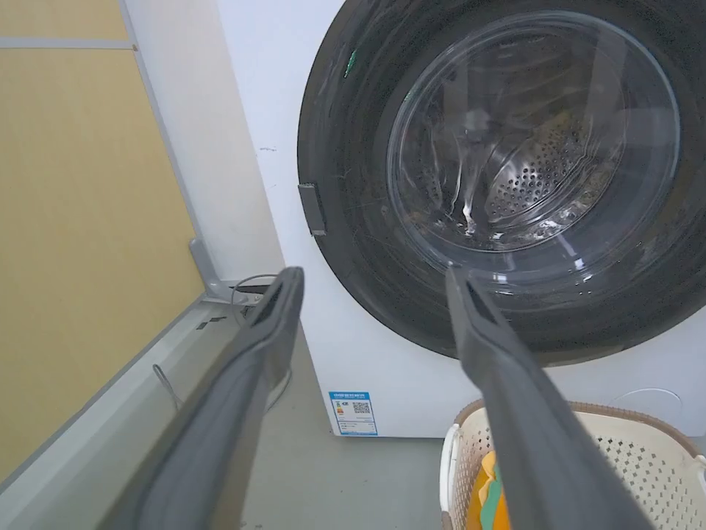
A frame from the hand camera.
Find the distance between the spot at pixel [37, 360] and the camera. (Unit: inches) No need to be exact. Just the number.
28
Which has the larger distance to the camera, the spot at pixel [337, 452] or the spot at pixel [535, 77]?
spot at pixel [337, 452]
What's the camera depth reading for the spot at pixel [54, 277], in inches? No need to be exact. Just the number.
29
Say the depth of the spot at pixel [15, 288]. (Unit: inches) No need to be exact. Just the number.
27
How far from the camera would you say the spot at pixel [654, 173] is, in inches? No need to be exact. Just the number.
14
